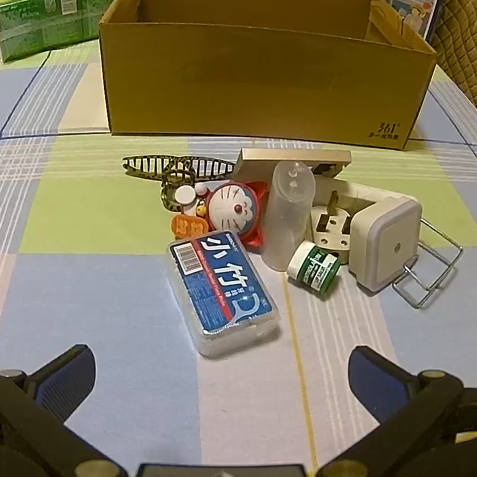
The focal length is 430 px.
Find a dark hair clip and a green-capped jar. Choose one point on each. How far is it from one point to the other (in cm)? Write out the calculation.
Dark hair clip: at (177, 166), depth ~ 37.6 cm
Green-capped jar: at (314, 268), depth ~ 30.4 cm
Difference in the image plane ~ 13.9 cm
Depth difference = 37.6 - 30.4 = 7.2 cm
Straight-line distance = sqrt(difference in the image plane**2 + depth difference**2) = sqrt(13.9**2 + 7.2**2) = 15.7 cm
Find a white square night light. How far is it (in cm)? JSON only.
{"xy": [387, 241], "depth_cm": 30.0}
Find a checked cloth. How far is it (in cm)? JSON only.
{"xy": [18, 238], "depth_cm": 33.5}
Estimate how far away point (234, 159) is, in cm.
42.0
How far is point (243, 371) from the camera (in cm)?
27.6
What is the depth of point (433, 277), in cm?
33.8
